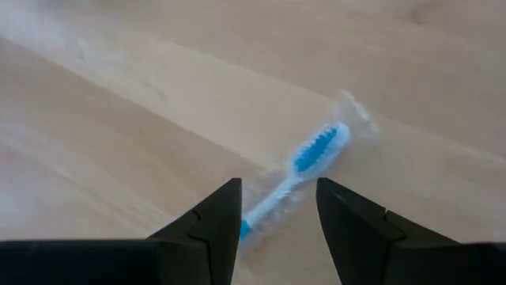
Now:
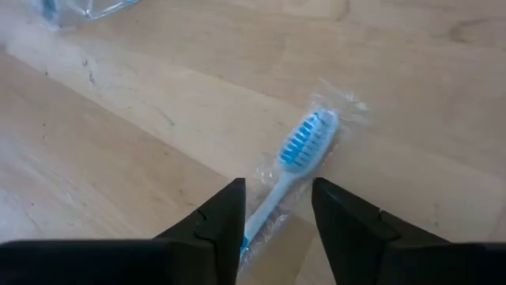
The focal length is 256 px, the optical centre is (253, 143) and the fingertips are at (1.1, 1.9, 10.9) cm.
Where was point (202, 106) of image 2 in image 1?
[199, 85]
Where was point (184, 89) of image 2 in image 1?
[179, 68]
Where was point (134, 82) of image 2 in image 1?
[125, 59]
